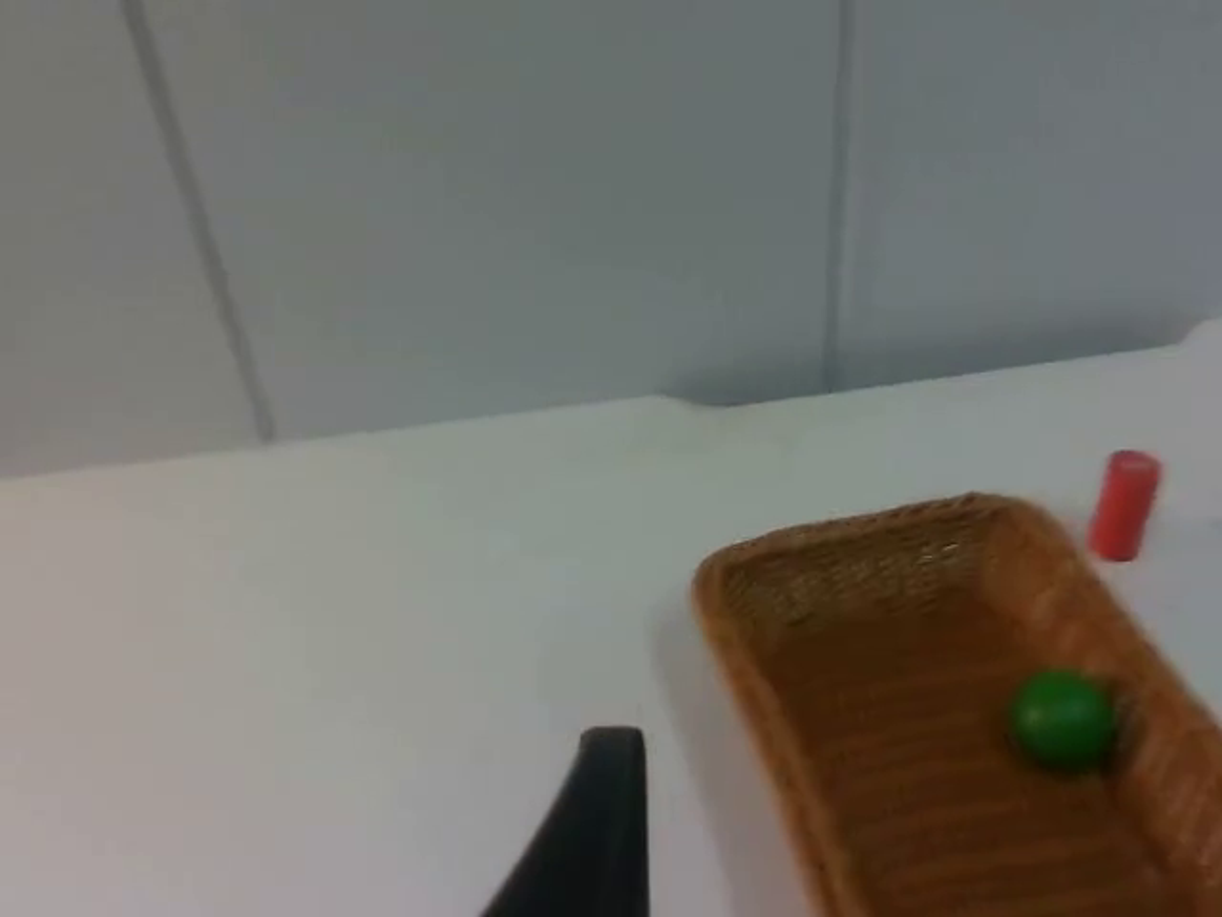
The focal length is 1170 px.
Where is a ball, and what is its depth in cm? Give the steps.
Position in the image: (1062, 719)
Edge pixels: (1009, 721), (1119, 721)
Span in the image = 1119 - 1009 = 110 px
Actual span ≈ 4.8 cm
Depth = focal length * actual span / span in the image = 1170 * 4.8 / 110 = 51.1 cm
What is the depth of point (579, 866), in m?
0.119
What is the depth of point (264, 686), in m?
0.625
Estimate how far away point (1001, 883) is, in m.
0.502
